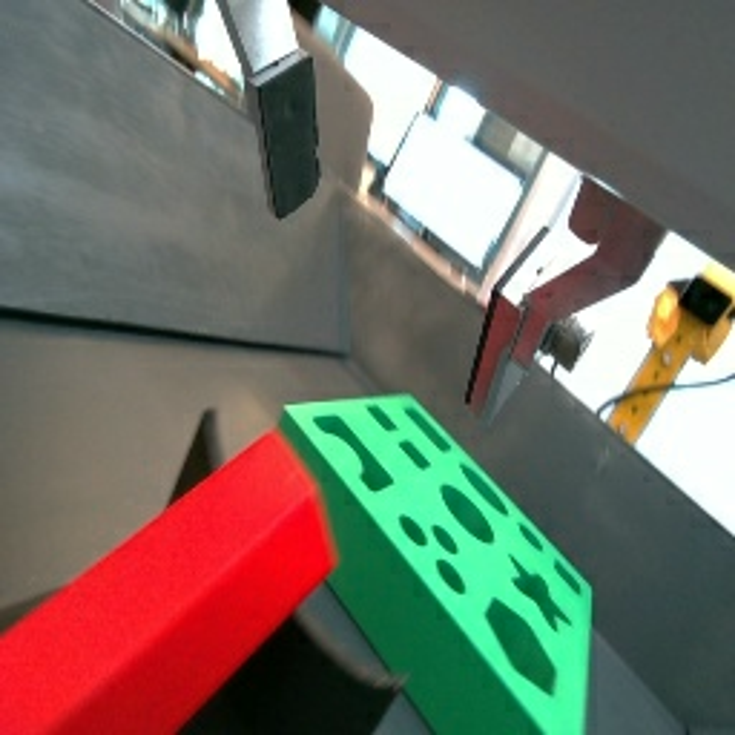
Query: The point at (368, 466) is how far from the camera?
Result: The depth is 13.5 inches.
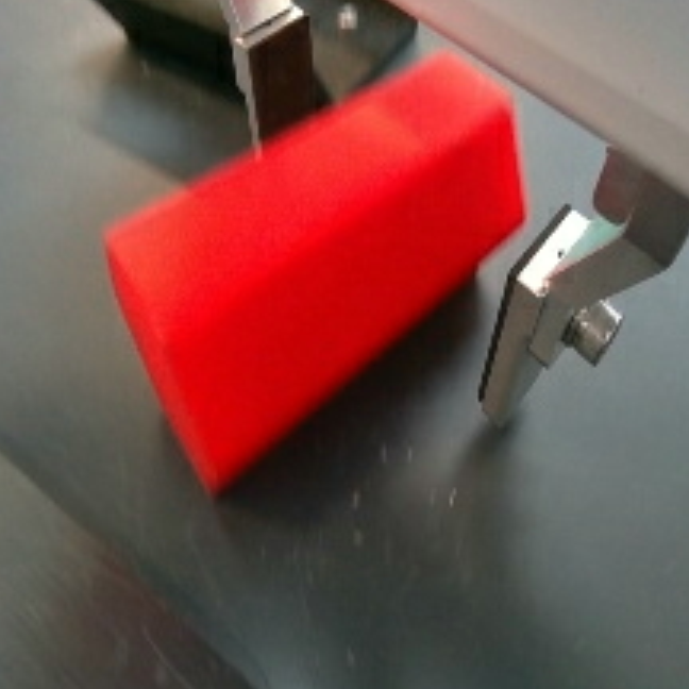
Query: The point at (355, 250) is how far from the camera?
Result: The depth is 4.4 inches.
